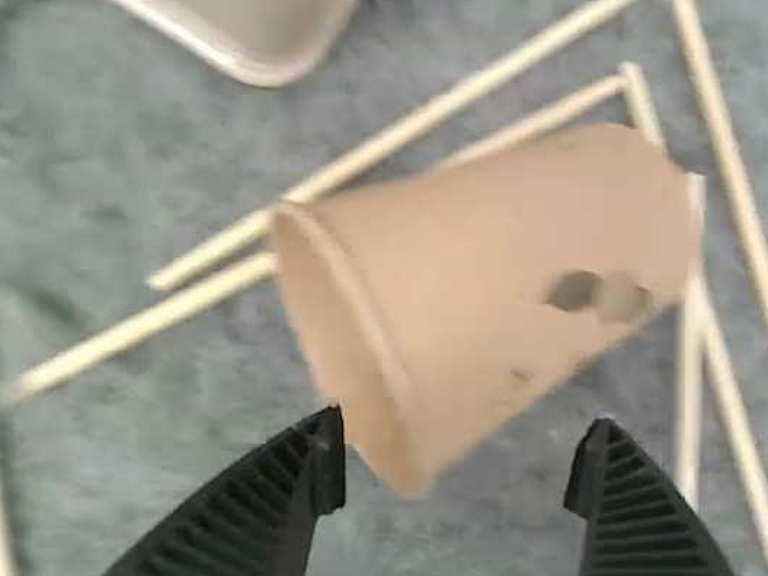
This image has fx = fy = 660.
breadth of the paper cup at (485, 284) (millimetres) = 57
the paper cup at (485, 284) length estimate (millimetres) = 99
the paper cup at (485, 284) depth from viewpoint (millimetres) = 130
